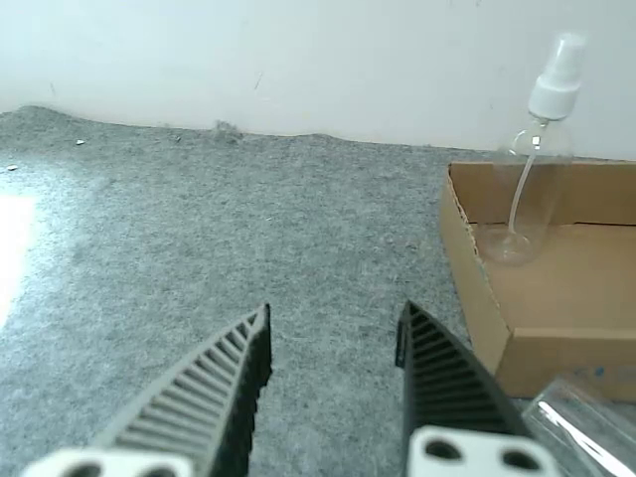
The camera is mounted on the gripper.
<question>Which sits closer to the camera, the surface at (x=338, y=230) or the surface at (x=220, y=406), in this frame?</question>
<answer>Pretty sure it's the surface at (x=220, y=406).</answer>
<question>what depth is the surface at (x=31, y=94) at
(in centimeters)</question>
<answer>I'd estimate 63.5 centimetres.</answer>
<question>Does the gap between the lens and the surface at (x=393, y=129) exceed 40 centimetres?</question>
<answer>Yes</answer>
